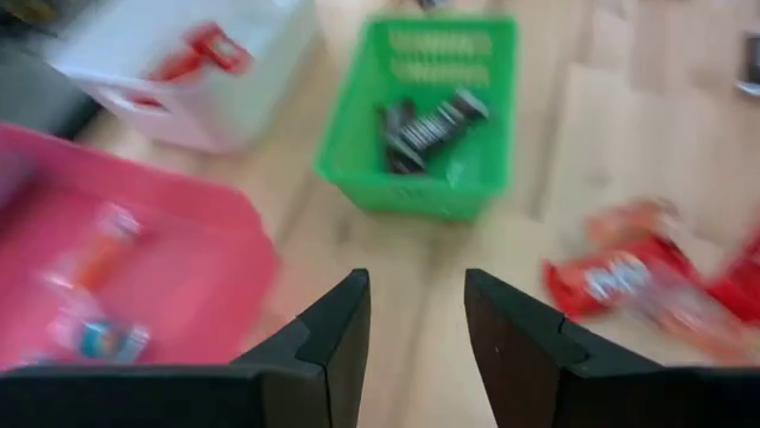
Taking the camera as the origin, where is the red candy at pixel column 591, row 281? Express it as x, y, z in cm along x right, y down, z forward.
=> [11.9, 3.6, 21.8]
